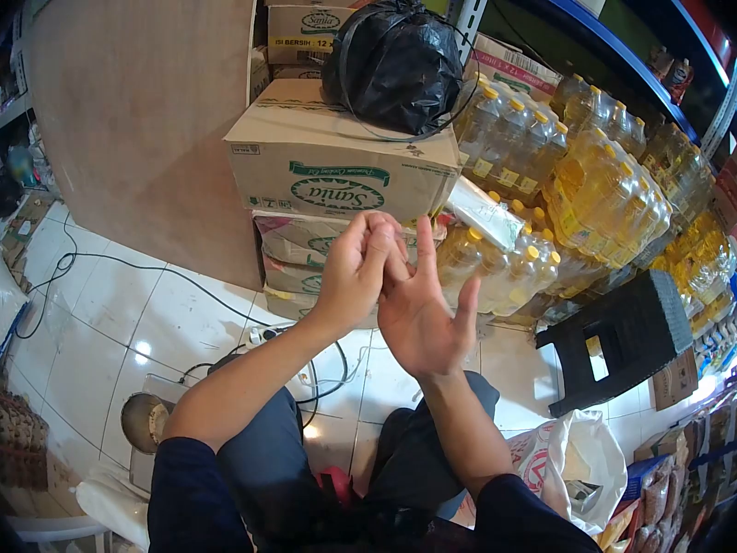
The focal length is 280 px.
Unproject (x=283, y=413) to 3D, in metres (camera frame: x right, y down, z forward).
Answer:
(-0.116, 0.188, 0.343)

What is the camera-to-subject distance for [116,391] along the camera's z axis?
60.9 cm

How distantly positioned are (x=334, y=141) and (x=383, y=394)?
0.686 m

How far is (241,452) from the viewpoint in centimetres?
29.6

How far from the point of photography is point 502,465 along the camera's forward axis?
289 millimetres

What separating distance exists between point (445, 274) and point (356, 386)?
1.384ft

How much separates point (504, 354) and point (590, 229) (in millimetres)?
598

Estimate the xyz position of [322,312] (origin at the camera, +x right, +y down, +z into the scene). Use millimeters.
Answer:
(-42, 33, 254)

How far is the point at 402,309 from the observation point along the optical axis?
0.283m

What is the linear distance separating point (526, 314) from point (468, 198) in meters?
0.668

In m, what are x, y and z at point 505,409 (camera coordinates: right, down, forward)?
(0.474, 0.461, 0.817)

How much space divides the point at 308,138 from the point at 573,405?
108.0cm

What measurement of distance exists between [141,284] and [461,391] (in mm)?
1038

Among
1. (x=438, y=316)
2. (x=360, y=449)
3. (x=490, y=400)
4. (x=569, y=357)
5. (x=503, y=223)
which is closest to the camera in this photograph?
(x=438, y=316)

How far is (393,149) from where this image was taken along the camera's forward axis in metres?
0.382

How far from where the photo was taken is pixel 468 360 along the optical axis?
0.896 metres

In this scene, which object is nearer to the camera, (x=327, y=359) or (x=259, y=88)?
(x=259, y=88)

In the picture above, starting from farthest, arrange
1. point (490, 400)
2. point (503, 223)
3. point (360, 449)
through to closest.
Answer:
point (360, 449) > point (503, 223) > point (490, 400)

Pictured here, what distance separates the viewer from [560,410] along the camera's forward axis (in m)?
0.753

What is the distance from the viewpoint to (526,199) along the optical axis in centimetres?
61.7

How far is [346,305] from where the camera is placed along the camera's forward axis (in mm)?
250

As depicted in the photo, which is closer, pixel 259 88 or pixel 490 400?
pixel 490 400

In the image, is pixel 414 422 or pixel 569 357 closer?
pixel 414 422
